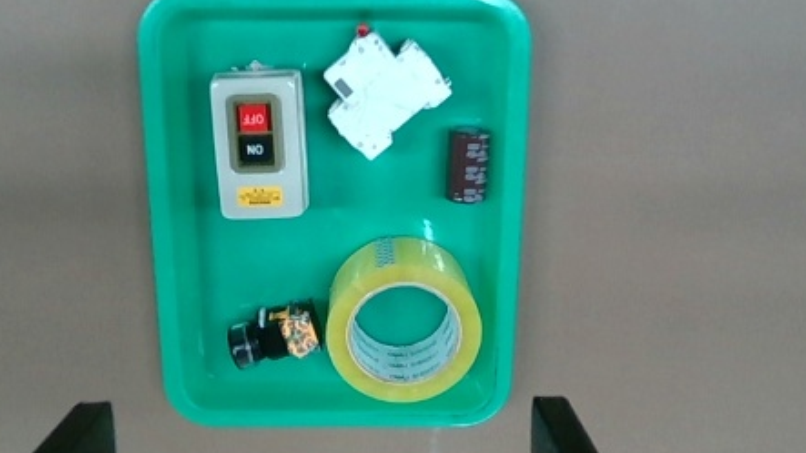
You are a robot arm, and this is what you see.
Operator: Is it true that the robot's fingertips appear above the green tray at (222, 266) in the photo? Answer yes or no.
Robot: No.
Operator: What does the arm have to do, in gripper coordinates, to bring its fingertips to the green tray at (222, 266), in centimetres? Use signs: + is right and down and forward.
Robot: (-10.4, 6.2, 37.0)
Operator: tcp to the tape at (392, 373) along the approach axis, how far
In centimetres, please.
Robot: 34.4
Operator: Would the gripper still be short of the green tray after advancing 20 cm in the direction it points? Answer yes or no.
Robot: Yes.
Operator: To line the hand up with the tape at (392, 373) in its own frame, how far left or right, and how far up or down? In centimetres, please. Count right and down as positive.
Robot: (2.5, 13.6)
